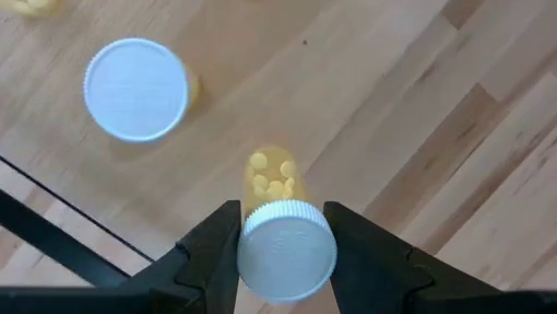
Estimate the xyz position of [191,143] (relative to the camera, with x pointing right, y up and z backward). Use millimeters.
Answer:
(-38, 6, -152)

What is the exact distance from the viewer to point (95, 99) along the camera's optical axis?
0.087 metres

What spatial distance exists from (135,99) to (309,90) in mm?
83

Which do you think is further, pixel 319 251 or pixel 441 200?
pixel 441 200

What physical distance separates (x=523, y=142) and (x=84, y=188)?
0.362 metres

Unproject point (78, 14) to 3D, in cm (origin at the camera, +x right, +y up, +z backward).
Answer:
(-8.1, 5.7, -13.6)

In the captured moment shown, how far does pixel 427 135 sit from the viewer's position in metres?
0.323

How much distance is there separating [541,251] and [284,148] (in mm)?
343

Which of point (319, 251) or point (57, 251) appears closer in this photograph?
point (319, 251)

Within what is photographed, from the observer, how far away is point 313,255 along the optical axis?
0.089 metres

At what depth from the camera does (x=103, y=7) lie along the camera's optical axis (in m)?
0.137

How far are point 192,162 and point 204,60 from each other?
0.143ft

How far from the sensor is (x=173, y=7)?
14.0 centimetres

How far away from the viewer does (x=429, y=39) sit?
306mm

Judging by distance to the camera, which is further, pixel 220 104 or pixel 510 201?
pixel 510 201

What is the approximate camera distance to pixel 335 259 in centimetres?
9.2

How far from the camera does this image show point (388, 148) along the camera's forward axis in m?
0.321

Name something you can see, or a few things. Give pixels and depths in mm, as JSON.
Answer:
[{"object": "white cap", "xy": [284, 244], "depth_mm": 87}, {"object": "white-capped bottle", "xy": [137, 88], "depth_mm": 88}]
